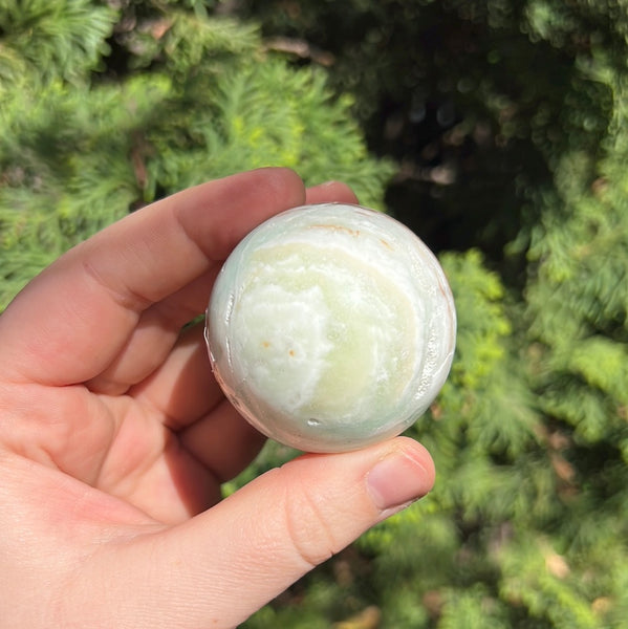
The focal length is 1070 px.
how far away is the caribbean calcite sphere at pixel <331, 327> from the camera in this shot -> about 22 centimeters
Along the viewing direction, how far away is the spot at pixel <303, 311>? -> about 22 centimeters
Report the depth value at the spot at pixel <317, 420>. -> about 23 centimeters
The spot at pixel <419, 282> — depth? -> about 23 centimeters
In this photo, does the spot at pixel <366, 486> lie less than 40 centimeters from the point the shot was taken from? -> yep
